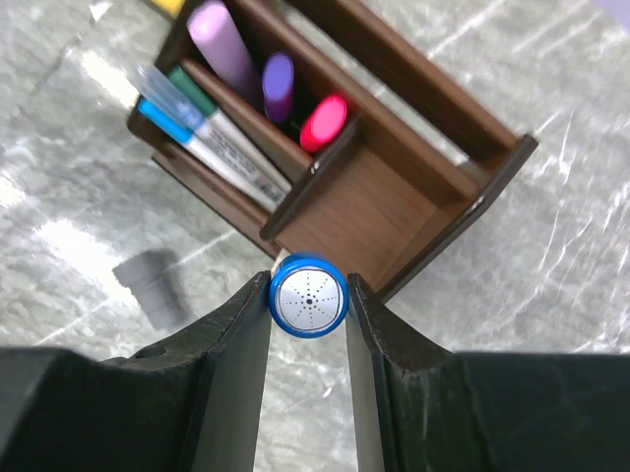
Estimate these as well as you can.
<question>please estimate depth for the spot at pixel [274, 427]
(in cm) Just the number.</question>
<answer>6.9</answer>
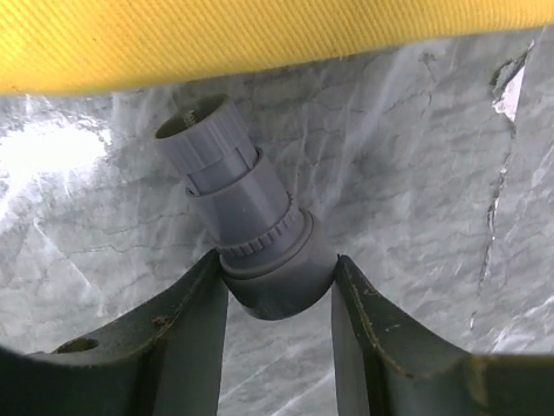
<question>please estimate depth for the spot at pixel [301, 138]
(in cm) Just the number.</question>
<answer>13.6</answer>
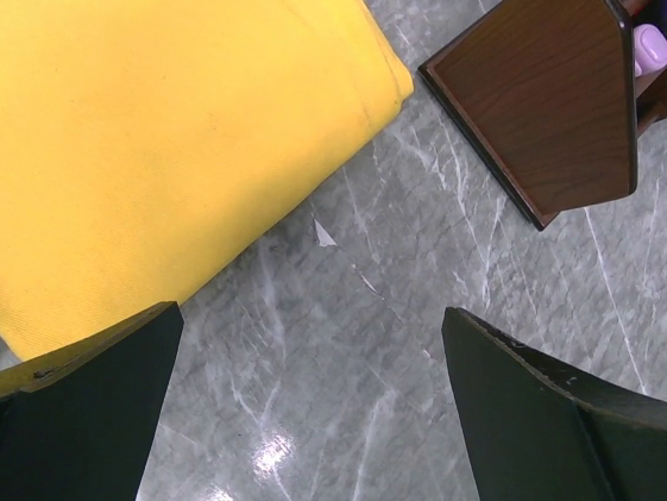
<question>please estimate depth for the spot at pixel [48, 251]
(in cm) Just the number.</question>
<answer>22.6</answer>
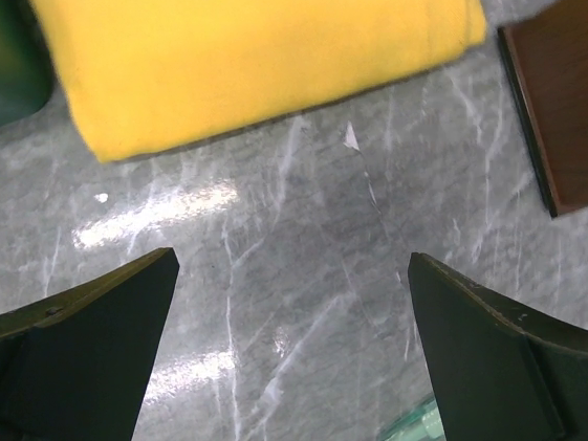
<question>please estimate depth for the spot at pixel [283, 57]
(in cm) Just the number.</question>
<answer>25.8</answer>
